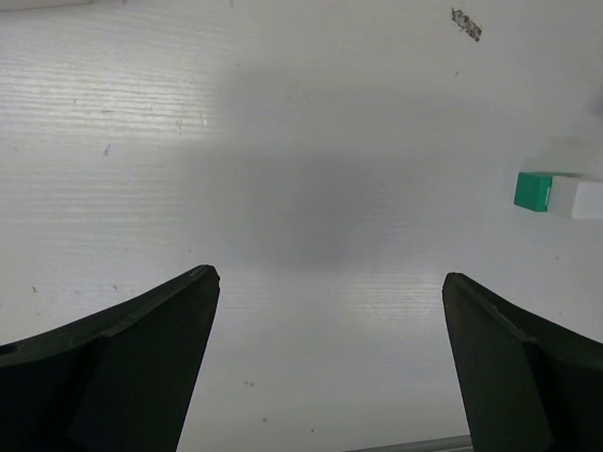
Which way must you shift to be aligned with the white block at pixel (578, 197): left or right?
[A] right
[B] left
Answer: A
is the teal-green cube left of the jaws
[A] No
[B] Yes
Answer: A
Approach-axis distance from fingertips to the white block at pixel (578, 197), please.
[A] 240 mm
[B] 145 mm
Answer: B
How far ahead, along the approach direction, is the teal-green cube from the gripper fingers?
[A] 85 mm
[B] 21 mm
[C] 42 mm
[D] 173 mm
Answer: D
